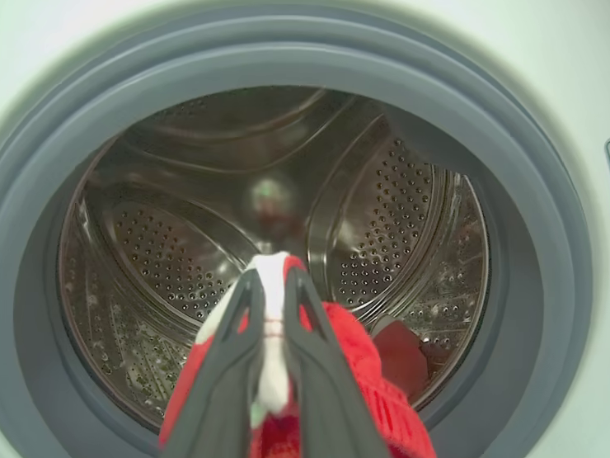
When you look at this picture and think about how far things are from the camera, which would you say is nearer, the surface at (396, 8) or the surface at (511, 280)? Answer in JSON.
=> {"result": "surface at (396, 8)"}
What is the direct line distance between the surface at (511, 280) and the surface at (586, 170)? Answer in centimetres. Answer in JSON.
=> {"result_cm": 7.8}
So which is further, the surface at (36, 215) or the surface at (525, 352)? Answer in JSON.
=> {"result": "surface at (525, 352)"}
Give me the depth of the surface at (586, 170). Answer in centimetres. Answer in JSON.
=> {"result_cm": 18.1}
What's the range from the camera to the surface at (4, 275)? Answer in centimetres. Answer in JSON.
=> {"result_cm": 17.7}
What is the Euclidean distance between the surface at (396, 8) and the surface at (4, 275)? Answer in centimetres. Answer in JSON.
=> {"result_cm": 20.6}
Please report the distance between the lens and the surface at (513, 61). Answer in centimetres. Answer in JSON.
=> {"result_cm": 15.8}
